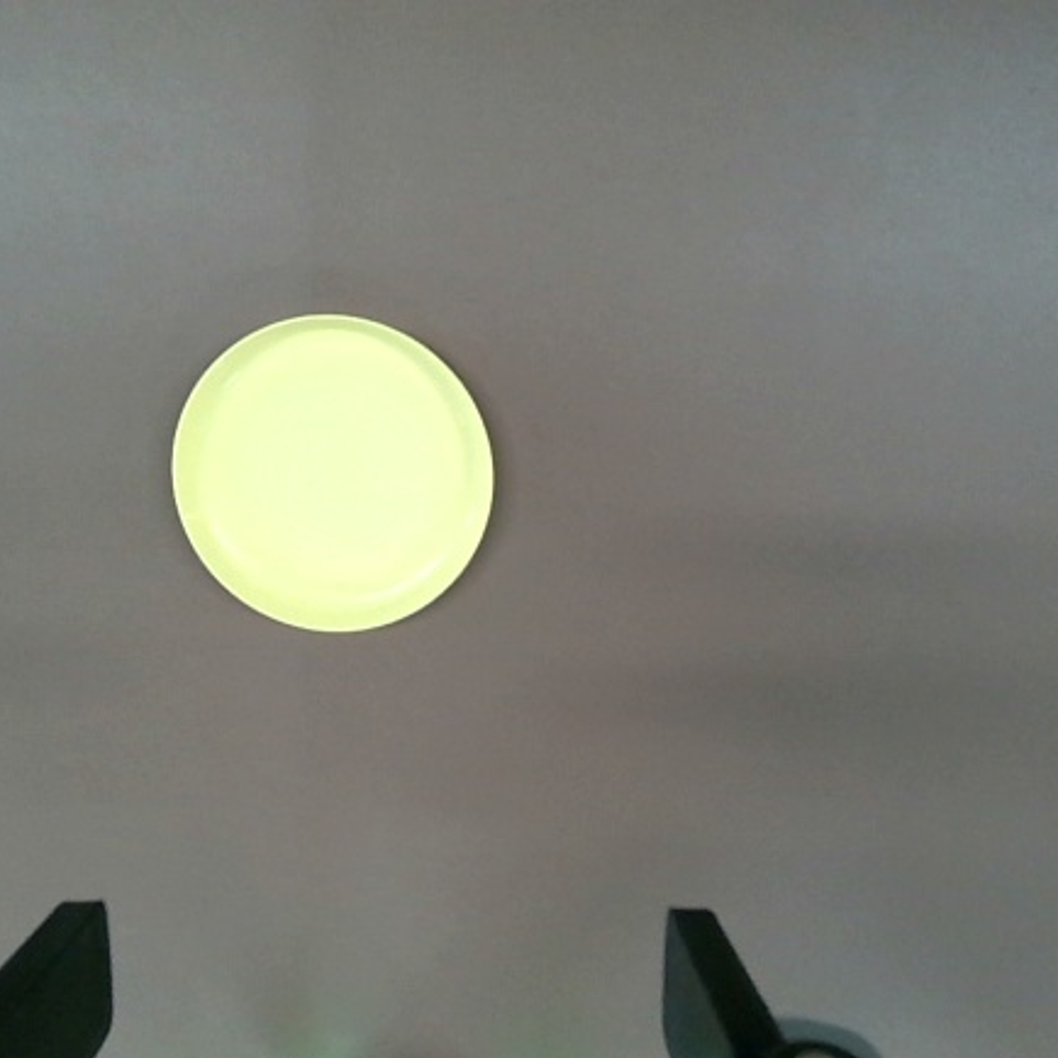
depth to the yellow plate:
551 mm.
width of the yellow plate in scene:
183 mm.
